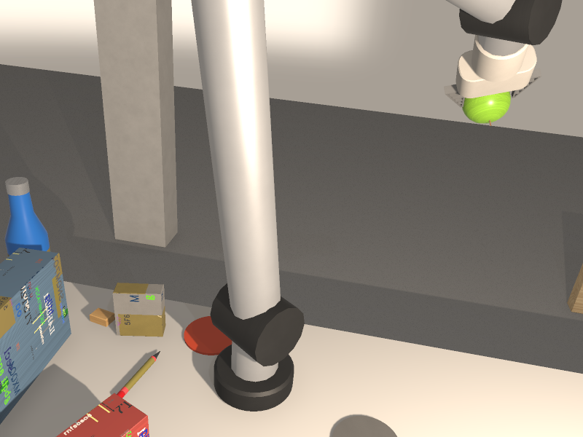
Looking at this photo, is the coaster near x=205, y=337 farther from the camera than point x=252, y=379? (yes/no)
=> yes
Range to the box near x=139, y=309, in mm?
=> 808
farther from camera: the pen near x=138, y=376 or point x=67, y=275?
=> point x=67, y=275
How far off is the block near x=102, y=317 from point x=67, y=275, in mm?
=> 1563
